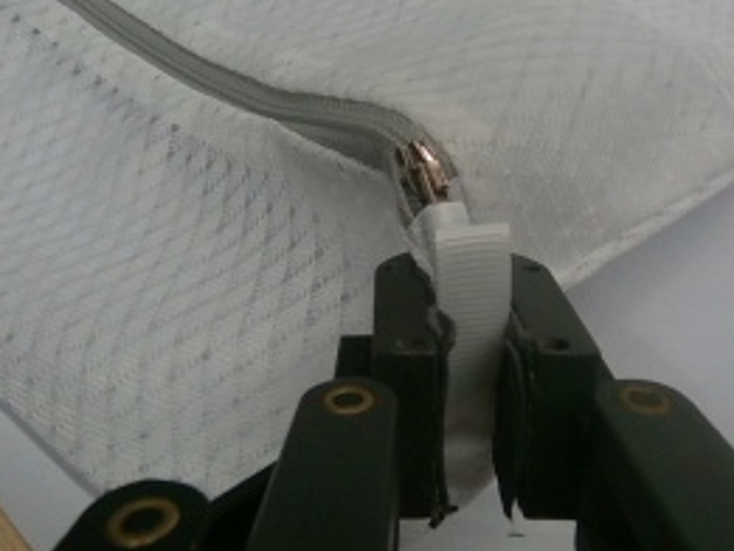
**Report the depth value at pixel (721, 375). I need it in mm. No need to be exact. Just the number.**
137

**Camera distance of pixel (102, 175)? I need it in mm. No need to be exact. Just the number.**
163

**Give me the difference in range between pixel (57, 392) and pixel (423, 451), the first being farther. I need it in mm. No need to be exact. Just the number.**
58

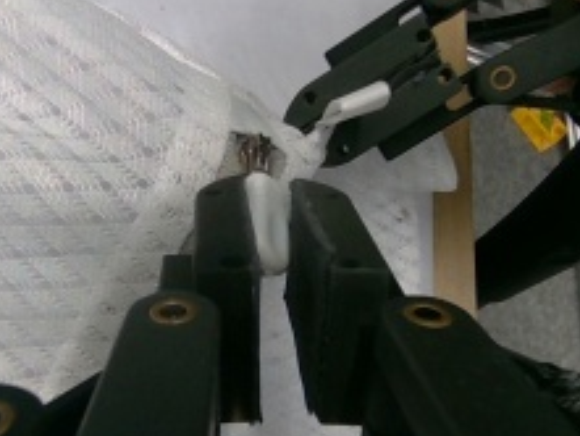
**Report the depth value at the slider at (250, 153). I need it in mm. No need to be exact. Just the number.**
134

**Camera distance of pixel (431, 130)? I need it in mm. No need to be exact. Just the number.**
141

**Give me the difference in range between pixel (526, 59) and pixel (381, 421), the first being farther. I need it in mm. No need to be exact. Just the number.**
56

